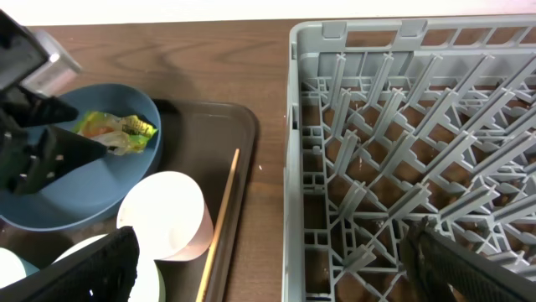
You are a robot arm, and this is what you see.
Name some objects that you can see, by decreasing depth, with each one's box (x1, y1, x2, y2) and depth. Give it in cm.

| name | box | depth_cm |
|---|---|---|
| dark brown tray | [0, 100, 258, 302] | 37.1 |
| gray plastic dish rack | [282, 15, 536, 302] | 35.6 |
| green yellow candy wrapper | [74, 112, 157, 155] | 35.0 |
| blue bowl | [0, 84, 162, 232] | 33.8 |
| wooden chopstick | [196, 148, 240, 302] | 28.3 |
| white cup | [117, 171, 214, 261] | 23.5 |

